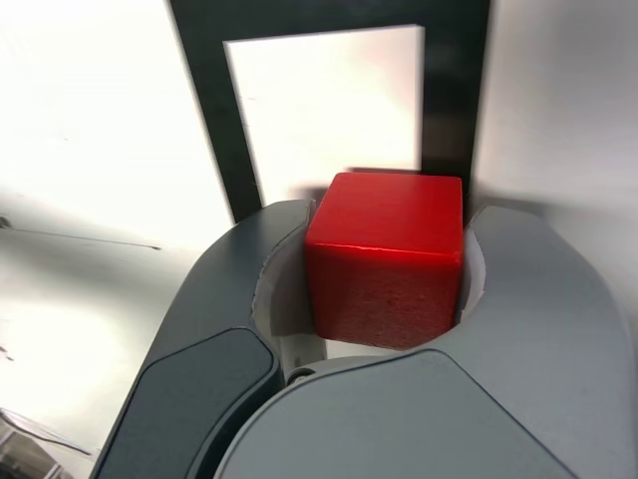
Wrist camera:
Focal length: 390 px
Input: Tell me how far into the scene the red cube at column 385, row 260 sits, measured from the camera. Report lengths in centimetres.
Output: 9.8
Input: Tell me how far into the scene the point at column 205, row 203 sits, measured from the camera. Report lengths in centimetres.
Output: 17.2
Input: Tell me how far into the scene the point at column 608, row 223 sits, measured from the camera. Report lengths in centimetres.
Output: 12.2
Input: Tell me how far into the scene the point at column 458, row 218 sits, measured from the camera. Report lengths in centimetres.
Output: 10.4
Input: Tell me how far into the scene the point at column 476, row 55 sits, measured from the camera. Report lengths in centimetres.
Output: 10.6
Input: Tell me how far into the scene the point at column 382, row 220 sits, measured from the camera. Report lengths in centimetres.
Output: 10.6
